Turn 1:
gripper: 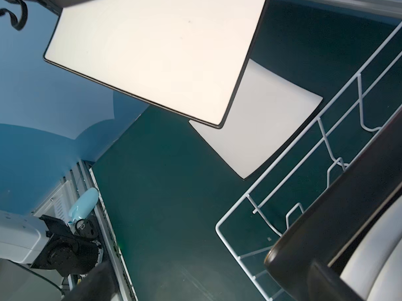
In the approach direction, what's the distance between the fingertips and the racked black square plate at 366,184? Approximately 7.8 cm
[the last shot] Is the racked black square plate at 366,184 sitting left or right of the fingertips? Right
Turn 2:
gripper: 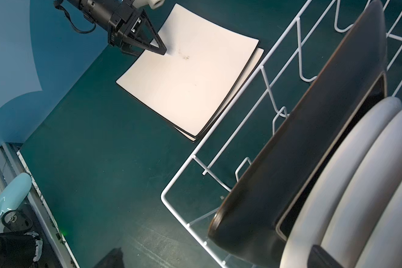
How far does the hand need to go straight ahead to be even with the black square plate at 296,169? Approximately 5.1 cm
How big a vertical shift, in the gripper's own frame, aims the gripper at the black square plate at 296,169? Up 1.0 cm
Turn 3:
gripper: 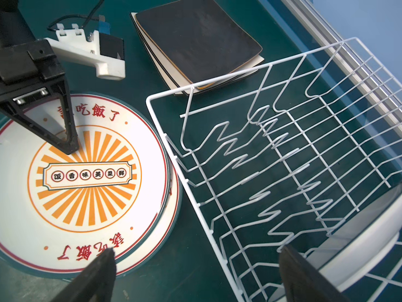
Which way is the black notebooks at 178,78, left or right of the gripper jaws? Left
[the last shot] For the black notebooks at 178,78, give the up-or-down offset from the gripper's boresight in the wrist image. Up 4.5 cm
